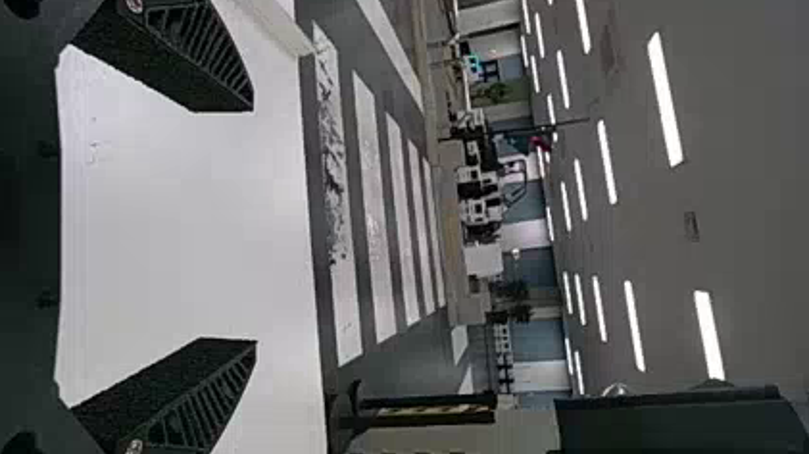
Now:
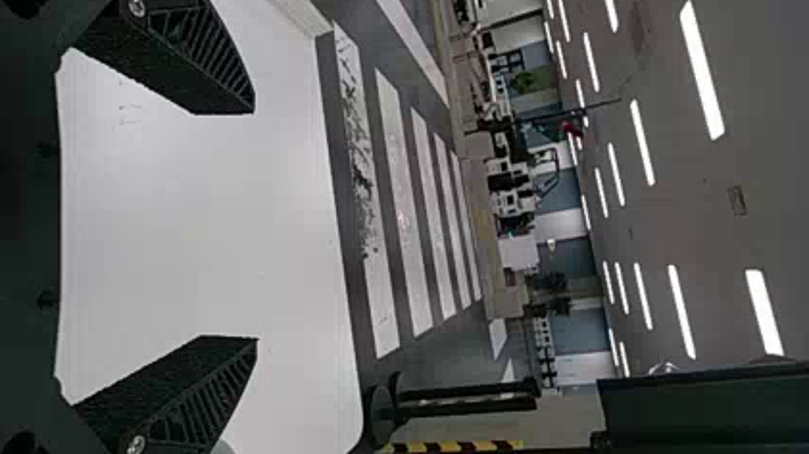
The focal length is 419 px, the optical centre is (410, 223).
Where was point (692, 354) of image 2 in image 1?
[642, 367]
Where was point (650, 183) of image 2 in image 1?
[612, 201]
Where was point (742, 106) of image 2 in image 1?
[700, 137]
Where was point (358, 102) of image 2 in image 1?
[333, 106]
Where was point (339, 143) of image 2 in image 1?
[313, 148]
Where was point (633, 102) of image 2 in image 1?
[600, 122]
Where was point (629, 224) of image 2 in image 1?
[590, 238]
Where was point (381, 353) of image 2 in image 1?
[343, 360]
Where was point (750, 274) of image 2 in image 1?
[698, 296]
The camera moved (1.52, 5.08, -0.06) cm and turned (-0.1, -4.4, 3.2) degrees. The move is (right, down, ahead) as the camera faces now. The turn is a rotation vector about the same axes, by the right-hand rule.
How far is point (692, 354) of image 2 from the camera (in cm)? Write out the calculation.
In image 1: (642, 367)
Lens distortion: small
With the camera's turn undone = (642, 367) rotated by (0.1, 4.4, -3.2) degrees = (694, 358)
Disparity in y = 358 - 354 = 4 px, too small to triangulate
Depth: about 542.3 cm
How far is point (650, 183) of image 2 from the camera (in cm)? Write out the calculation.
In image 1: (612, 201)
Lens distortion: small
With the camera's turn undone = (612, 201) rotated by (0.1, 4.4, -3.2) degrees = (652, 187)
Disparity in y = 187 - 183 = 4 px, too small to triangulate
Depth: about 603.4 cm
